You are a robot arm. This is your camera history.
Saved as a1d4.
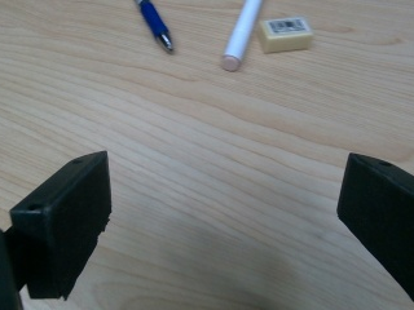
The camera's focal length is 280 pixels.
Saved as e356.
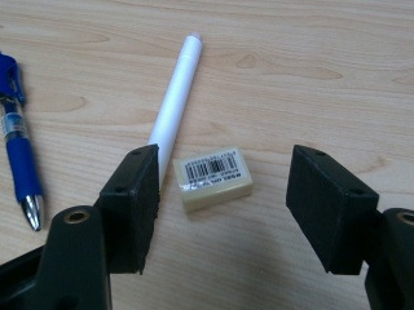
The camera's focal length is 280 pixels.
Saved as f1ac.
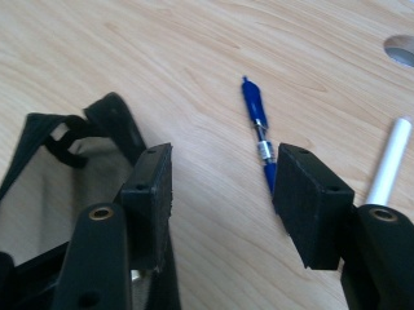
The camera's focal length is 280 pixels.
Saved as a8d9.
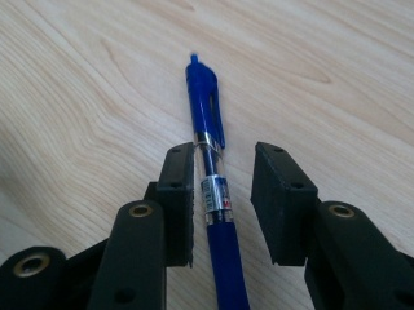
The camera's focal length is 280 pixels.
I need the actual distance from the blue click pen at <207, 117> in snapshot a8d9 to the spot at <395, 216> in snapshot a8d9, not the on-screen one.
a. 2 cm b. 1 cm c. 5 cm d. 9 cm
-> d.
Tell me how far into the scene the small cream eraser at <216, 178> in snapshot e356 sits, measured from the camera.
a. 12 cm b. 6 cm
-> a.
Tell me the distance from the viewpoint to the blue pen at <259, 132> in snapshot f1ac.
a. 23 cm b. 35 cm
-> a.
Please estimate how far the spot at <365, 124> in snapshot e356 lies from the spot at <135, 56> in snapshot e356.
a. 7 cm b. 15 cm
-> b.
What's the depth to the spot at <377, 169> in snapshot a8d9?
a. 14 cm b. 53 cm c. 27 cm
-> a.
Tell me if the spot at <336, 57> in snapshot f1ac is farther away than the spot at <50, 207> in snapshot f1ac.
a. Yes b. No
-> a.
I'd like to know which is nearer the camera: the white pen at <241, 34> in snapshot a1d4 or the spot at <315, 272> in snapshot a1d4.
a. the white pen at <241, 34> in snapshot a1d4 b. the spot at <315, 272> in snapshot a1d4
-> b.
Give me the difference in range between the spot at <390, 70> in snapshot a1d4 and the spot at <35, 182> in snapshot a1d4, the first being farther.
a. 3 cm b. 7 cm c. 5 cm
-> c.
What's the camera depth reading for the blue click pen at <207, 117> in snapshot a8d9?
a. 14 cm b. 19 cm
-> a.
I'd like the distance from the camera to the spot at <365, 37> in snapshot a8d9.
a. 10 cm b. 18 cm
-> b.
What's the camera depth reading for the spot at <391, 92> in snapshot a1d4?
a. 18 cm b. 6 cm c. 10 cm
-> a.
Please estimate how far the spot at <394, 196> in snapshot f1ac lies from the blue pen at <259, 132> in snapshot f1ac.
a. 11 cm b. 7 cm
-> a.
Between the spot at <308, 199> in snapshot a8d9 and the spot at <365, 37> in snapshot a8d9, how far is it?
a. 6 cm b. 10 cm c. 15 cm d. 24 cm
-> c.
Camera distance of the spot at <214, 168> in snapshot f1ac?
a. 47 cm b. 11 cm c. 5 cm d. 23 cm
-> d.
